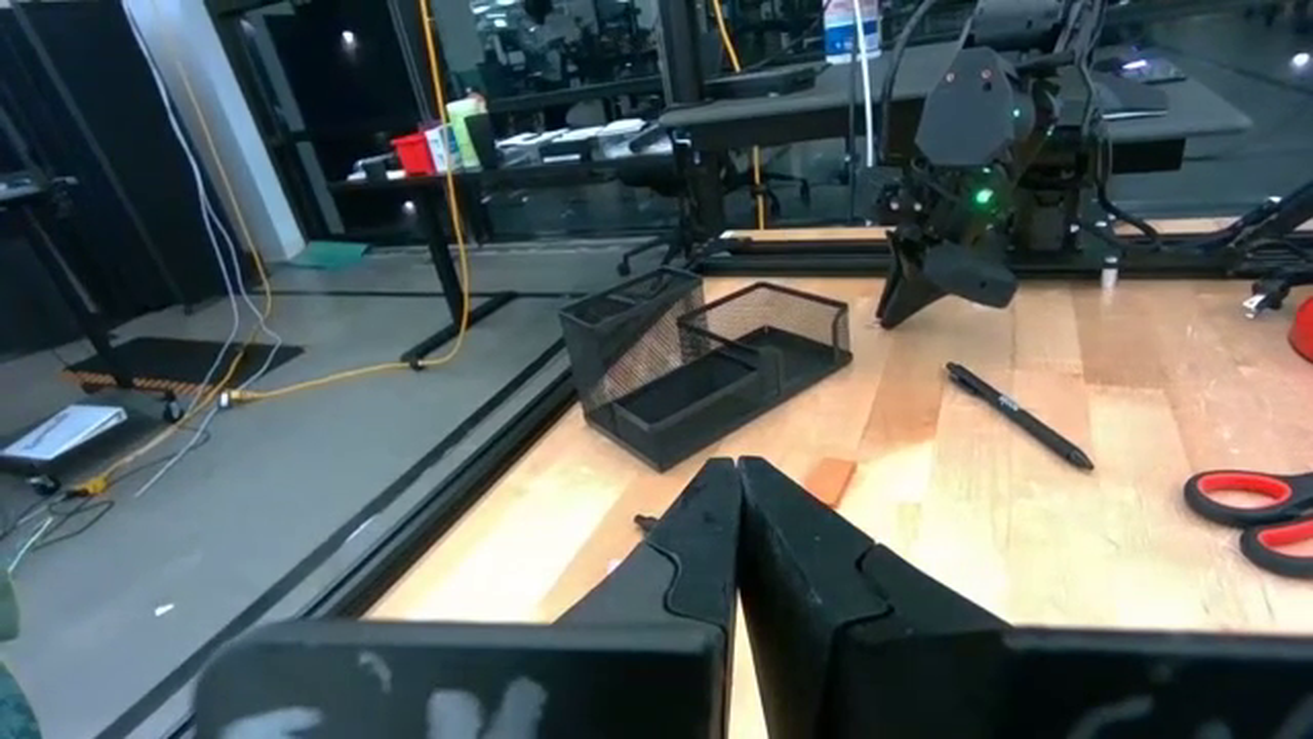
The overall length of the organizer at x=686, y=366 works out to 22.5 centimeters.
In reality, the organizer at x=686, y=366 is 13.1 centimeters wide.
The camera is separated from the black pen by 50.2 centimeters.
From the lens, the organizer at x=686, y=366 is about 53.2 centimeters away.
The black pen at x=959, y=372 and the organizer at x=686, y=366 are 20.8 centimeters apart.
